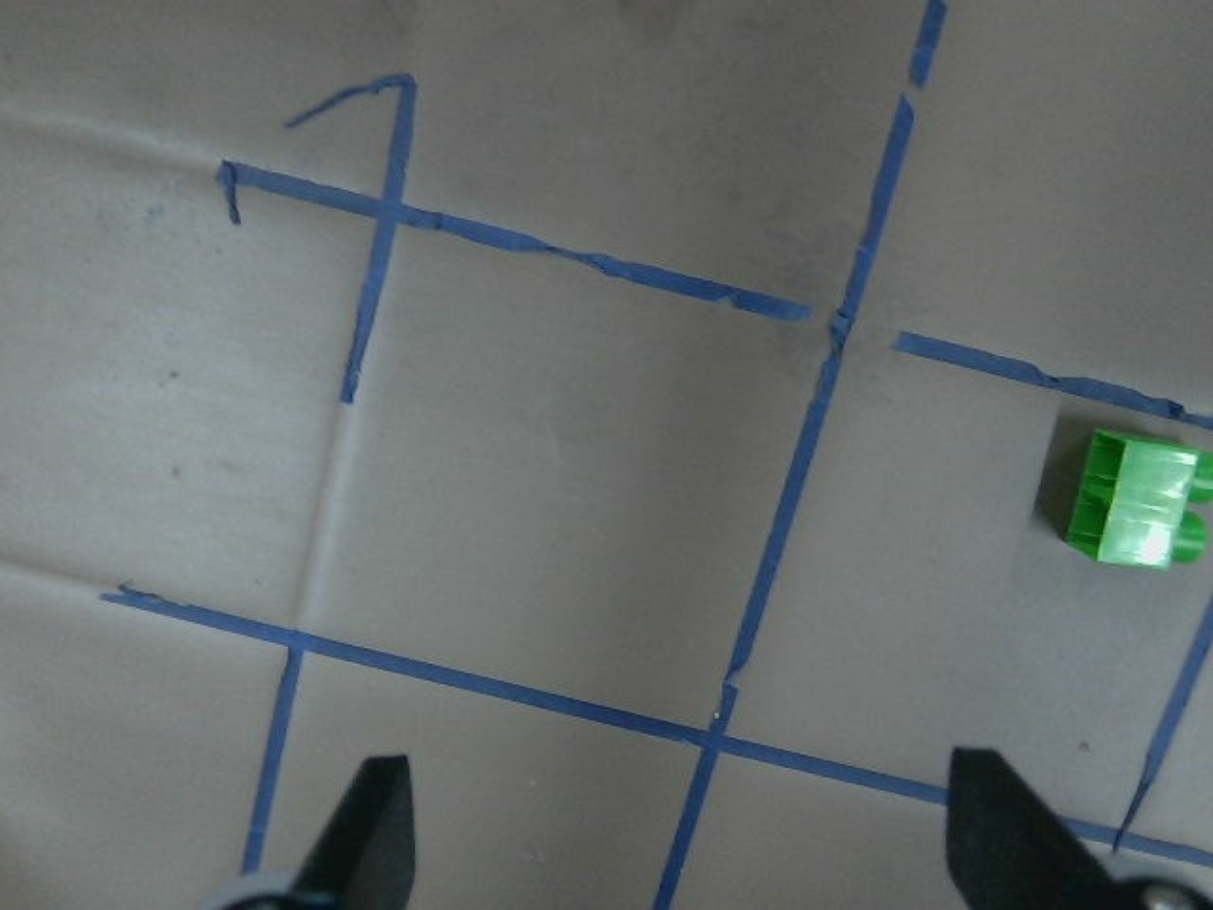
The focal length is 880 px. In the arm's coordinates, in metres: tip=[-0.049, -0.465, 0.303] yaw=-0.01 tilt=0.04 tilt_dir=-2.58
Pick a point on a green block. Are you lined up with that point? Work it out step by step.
Green block: at (1130, 520)
Spot straight below the gripper: (652, 485)
Offset right in the picture ≈ 0.236 m
Offset up in the picture ≈ -0.018 m
Picture right, in the arm's axes = (cos(yaw), sin(yaw)) = (cos(-0.01), sin(-0.01)) = (1.000, -0.010)
Picture up, in the arm's axes = (-sin(yaw), cos(yaw)) = (0.010, 1.000)
Move = offset right × picture right + offset up × picture up = 0.236 × (1.000, -0.010) + (-0.018) × (0.010, 1.000) = (0.236, -0.020) m
New position = tip + move = (-0.049, -0.465) + (0.236, -0.020) = (0.187, -0.485) m
Distance to move = √(0.236² + (-0.020)²) = 0.237 m
Lined up (within 0.02 m)? 0.237 ≥ 0.02, so no
